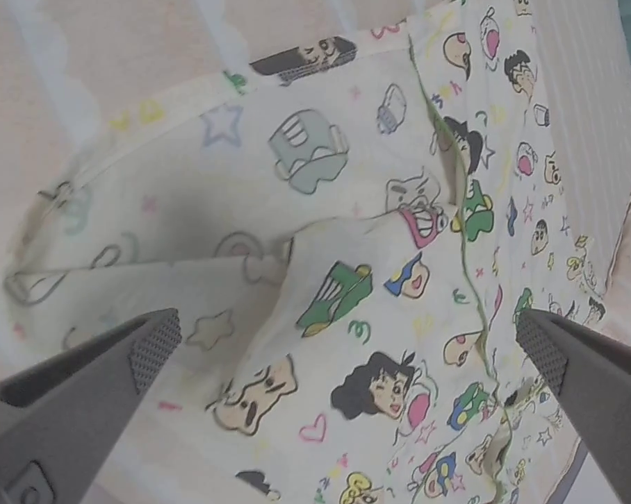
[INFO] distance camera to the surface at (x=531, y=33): 293 millimetres
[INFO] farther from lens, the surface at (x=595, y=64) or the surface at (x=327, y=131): the surface at (x=595, y=64)
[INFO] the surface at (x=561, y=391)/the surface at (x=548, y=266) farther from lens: the surface at (x=548, y=266)
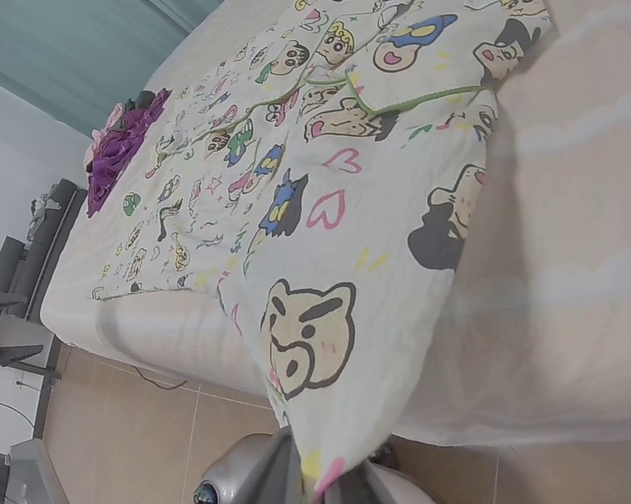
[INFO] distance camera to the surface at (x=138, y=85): 1842 millimetres
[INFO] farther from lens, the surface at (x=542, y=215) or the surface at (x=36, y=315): the surface at (x=36, y=315)
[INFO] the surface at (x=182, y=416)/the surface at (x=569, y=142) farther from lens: the surface at (x=182, y=416)
